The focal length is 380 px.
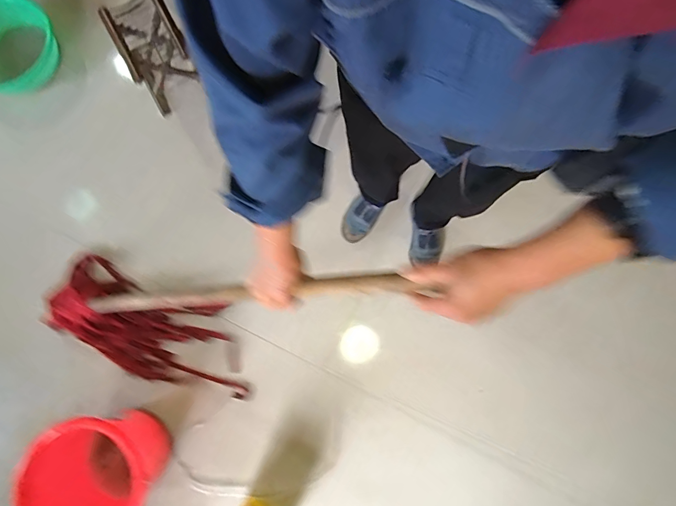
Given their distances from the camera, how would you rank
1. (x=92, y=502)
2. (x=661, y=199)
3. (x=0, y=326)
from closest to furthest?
(x=661, y=199) → (x=92, y=502) → (x=0, y=326)

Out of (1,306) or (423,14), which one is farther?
(1,306)

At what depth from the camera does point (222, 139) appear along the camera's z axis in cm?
37.0

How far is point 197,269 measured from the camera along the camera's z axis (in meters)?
1.131

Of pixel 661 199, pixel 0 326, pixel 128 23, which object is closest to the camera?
pixel 661 199

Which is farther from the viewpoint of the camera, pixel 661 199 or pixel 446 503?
pixel 446 503

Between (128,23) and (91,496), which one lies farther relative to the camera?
(128,23)

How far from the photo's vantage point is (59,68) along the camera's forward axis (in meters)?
1.263

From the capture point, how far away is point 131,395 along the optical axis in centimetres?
112.9

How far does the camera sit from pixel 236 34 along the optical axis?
10.18 inches

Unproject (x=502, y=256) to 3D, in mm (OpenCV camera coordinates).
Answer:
(168, 4, 407)

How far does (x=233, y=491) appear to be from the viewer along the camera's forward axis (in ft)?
3.555

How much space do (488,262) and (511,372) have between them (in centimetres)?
109.9

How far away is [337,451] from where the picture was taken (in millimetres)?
1161

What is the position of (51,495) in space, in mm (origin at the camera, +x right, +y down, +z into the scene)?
(-701, 592, 890)

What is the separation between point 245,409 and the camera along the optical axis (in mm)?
1159

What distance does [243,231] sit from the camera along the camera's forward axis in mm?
1179

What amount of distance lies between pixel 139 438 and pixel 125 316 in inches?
13.18

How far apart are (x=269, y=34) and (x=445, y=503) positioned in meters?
1.307

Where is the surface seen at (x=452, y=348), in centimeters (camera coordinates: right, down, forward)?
(36.7, 31.1, 127.1)

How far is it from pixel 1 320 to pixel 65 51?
3.202 feet

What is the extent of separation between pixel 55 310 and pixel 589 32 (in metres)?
1.350

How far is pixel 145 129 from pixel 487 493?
1752 millimetres
